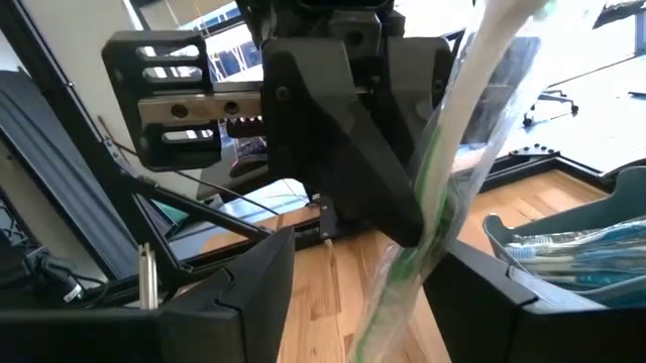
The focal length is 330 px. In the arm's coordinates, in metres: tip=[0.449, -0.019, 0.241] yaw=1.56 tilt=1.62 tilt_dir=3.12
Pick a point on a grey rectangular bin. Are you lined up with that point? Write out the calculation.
Grey rectangular bin: pixel (620, 207)
Going straight down, the gripper lands at: (361, 236)
Gap right in the picture ≈ 0.271 m
Gap up in the picture ≈ 0.242 m
Picture right, in the arm's axes = (cos(yaw), sin(yaw)) = (cos(1.56), sin(1.56)) = (0.011, 1.000)
Picture up, in the arm's axes = (-sin(yaw), cos(yaw)) = (-1.000, 0.011)
Move = gap right * picture right + gap up * picture up = 0.271 * (0.011, 1.000) + 0.242 * (-1.000, 0.011) = (-0.239, 0.274) m
Goal = tip + move = (0.449, -0.019) + (-0.239, 0.274) = (0.210, 0.255) m
Distance to move = sqrt((-0.239)^2 + 0.274^2) = 0.364 m
Lined up (within 0.02 m)? 0.364 >= 0.02, so no
